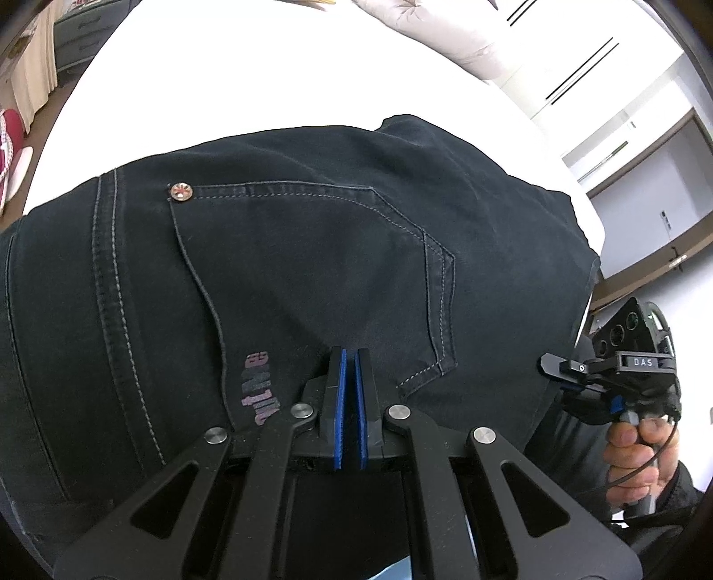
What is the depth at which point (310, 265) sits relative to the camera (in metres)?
0.114

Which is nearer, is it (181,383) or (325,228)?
(181,383)

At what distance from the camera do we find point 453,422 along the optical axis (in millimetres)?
126

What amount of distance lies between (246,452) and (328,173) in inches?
5.18

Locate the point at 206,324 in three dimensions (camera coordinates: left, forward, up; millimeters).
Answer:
(48, 85, -11)

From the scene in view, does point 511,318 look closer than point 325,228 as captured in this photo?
No

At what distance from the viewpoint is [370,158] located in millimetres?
160

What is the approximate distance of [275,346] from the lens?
0.098 metres

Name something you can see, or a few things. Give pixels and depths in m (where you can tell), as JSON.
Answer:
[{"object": "pale duvet", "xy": [427, 26]}, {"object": "dark pants", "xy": [290, 249], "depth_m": 0.110}]

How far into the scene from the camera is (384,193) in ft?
0.509

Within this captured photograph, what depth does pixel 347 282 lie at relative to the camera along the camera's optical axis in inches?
4.83

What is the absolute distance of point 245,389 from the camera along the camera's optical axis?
0.090 metres

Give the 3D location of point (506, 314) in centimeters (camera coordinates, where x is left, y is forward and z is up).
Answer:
(-11.4, 17.4, -1.7)

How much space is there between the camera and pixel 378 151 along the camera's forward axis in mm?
162

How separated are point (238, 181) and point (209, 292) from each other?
4.9cm

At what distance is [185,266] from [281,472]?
2.81 inches

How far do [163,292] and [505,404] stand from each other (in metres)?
0.188

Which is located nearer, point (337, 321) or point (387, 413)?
point (387, 413)
